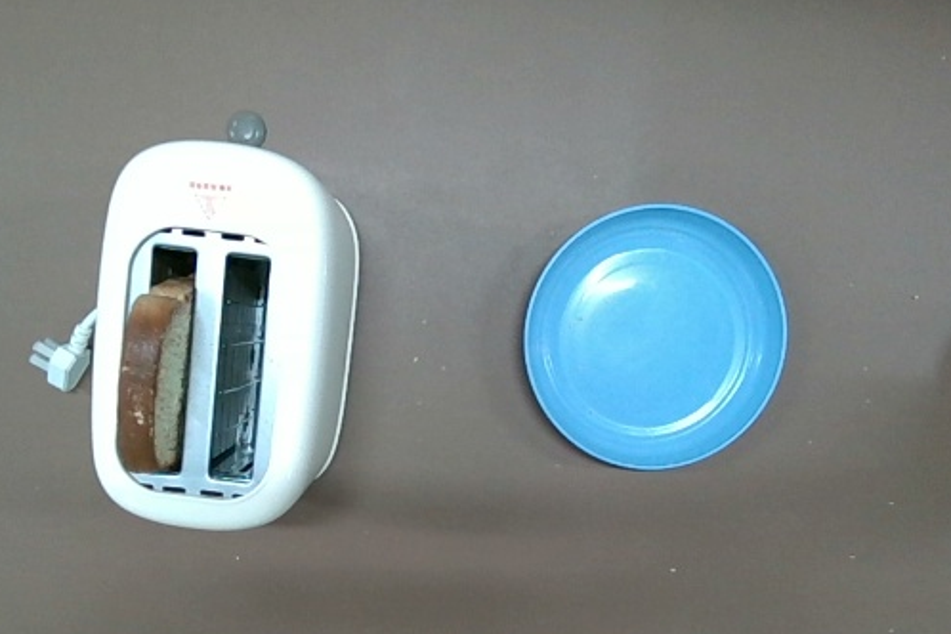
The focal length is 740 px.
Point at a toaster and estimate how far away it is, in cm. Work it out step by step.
Location: (233, 218)
Edge pixels: (205, 527), (240, 144)
Apparent size = √((240 − 205)² + (527 − 144)²) = 385 px
Physical size ≈ 21.4 cm
Depth = focal length × physical size ÷ apparent size = 740 × 21.4 ÷ 385 = 41.1 cm
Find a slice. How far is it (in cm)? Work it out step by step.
Location: (153, 380)
Edge pixels: (146, 473), (161, 282)
Apparent size = √((161 − 146)² + (473 − 282)²) = 192 px
Physical size ≈ 10.3 cm
Depth = focal length × physical size ÷ apparent size = 740 × 10.3 ÷ 192 = 39.7 cm
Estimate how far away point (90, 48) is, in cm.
54.5
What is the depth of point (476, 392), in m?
0.579
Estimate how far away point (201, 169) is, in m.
0.396
